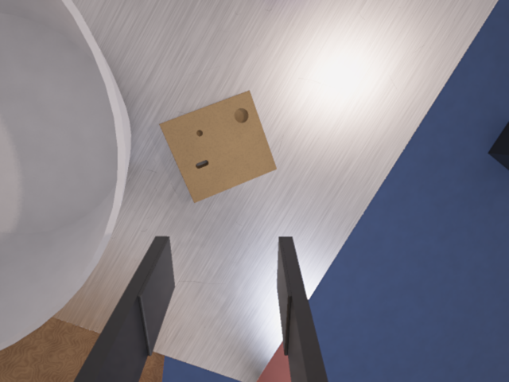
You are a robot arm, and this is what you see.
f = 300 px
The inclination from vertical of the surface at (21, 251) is 9 degrees.
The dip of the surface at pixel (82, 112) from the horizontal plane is 0 degrees.
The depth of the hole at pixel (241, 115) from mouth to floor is 0.5 cm.
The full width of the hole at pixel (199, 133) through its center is 0.5 cm.
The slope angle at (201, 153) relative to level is 0 degrees.
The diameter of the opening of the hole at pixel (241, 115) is 1.3 cm.
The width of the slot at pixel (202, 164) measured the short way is 0.5 cm.
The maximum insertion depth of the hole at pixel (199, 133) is 0.4 cm.
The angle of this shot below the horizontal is 73 degrees.
